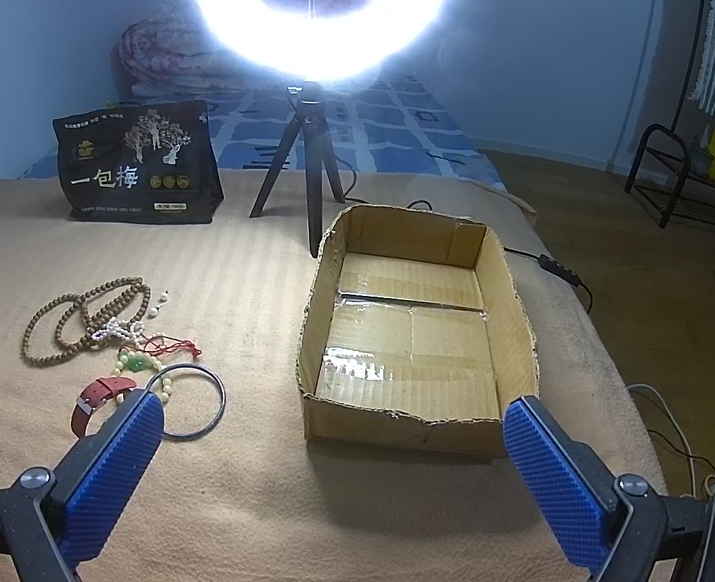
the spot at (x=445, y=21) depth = 55.6 inches
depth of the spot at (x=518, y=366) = 12.7 inches
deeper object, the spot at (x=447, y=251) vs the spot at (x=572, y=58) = The spot at (x=572, y=58)
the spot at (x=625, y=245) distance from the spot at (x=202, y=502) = 60.4 inches
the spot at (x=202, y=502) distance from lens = 9.9 inches
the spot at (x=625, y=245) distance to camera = 50.3 inches
